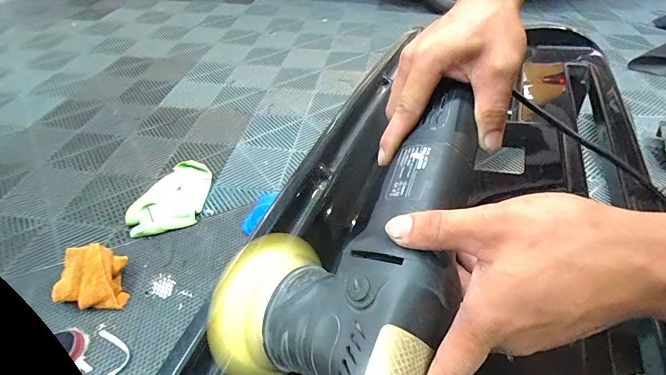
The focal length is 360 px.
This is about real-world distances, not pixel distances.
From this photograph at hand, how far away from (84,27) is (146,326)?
1.907m

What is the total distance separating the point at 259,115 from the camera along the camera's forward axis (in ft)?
4.329

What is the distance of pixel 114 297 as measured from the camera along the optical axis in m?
0.779

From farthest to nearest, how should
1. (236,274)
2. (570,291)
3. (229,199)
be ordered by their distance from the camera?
1. (229,199)
2. (236,274)
3. (570,291)

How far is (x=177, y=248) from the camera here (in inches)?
35.33

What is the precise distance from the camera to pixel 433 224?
20.3cm

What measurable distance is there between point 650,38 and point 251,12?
2.010 meters

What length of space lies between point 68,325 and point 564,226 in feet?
3.019

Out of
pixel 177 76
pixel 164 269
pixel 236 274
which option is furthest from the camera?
pixel 177 76

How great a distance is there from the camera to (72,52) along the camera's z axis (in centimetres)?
173.4

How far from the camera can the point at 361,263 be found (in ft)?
0.752

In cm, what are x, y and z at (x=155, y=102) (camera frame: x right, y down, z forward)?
(-66.5, -32.0, 134.2)

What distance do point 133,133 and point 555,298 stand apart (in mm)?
1341

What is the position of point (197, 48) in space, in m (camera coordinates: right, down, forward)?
(-0.628, -0.644, 1.657)

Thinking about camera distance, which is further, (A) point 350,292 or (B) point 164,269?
(B) point 164,269

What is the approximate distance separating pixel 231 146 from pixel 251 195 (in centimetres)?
24.1

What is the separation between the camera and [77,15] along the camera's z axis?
2071mm

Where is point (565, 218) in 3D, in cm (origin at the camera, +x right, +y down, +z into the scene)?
(11.4, 1.5, 17.5)

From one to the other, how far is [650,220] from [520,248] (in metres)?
0.057

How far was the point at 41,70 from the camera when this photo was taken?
5.238 ft

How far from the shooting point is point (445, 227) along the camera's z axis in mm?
199

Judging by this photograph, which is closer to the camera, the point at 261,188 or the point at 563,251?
the point at 563,251
